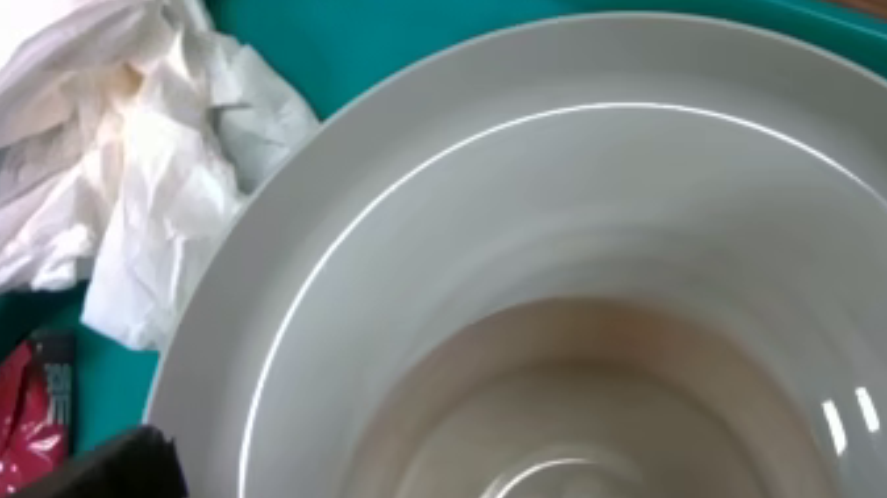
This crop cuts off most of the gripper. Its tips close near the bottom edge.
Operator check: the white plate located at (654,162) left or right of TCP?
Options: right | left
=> right
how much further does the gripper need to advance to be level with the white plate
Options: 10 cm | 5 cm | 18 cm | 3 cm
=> 10 cm
